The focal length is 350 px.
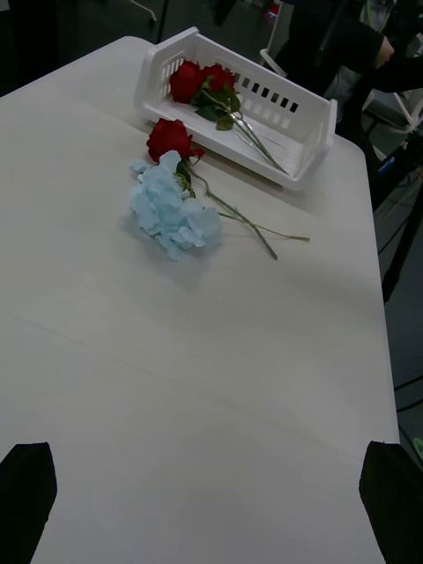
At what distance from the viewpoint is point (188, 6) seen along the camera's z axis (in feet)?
12.451

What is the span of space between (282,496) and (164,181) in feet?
1.274

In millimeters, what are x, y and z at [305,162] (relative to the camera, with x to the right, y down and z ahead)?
(185, -231, 665)

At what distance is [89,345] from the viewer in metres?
0.361

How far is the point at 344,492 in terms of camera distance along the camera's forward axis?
35.5 cm

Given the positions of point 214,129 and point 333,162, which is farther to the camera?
point 333,162

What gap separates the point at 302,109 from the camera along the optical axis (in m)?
0.791

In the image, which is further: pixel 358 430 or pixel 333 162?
pixel 333 162

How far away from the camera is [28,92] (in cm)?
60.1

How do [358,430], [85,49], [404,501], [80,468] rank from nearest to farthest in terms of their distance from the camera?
[404,501] < [80,468] < [358,430] < [85,49]

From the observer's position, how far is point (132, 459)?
1.018 feet

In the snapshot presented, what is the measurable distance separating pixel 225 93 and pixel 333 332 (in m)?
0.565

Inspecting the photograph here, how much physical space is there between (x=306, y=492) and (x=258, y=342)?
0.548 feet

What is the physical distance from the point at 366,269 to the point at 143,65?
0.529m

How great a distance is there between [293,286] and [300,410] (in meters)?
0.188

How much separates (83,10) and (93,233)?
3295 mm

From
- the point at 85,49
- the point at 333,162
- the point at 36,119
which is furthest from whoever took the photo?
the point at 85,49

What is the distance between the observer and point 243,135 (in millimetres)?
759

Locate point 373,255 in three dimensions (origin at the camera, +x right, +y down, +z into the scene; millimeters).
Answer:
(306, -51, 645)

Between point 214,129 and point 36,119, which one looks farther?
point 214,129

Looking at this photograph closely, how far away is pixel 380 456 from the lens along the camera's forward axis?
3.74 inches

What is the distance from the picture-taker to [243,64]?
0.765m

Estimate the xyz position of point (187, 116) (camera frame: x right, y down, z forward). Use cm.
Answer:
(-4.7, -34.9, 72.4)
